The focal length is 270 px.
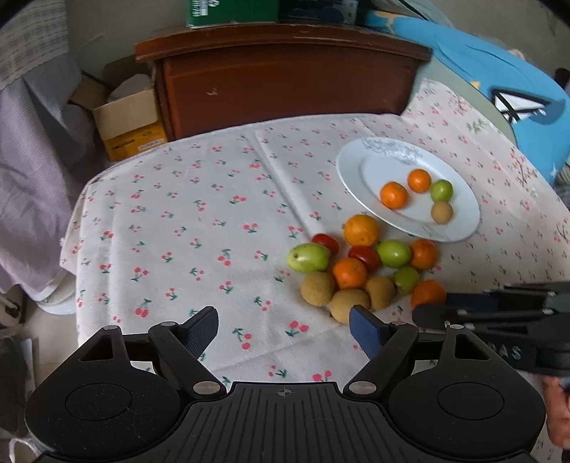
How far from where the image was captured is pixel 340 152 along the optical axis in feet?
1.078

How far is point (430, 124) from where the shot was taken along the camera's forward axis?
41.6 centimetres

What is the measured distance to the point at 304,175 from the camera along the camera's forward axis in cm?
31.6

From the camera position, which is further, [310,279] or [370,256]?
[370,256]

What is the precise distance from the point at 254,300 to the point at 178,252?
3.51 inches

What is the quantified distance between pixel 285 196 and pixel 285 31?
229mm

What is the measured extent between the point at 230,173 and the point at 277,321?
0.197 m

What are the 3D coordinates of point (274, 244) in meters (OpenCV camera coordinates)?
(-0.010, -0.001, 0.251)

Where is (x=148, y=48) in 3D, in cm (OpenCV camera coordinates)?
(-16.8, -24.1, 22.4)

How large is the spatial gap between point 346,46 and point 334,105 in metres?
0.117

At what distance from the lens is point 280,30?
26.3 cm

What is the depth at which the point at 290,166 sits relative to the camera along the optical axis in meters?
0.325

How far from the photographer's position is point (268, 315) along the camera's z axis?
0.206m

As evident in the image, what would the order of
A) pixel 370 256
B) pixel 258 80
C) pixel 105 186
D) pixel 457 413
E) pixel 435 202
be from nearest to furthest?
1. pixel 457 413
2. pixel 370 256
3. pixel 435 202
4. pixel 105 186
5. pixel 258 80

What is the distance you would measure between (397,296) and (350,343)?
2.50 inches

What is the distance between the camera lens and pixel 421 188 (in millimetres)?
297

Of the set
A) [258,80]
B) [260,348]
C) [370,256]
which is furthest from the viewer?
[258,80]

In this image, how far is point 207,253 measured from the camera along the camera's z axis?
0.240m

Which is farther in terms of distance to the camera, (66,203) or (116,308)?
(66,203)

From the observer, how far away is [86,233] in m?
0.244

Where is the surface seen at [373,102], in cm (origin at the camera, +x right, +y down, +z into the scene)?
(16.3, -26.9, 42.6)

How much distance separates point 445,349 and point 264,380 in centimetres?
13.6

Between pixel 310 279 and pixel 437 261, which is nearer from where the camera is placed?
pixel 310 279
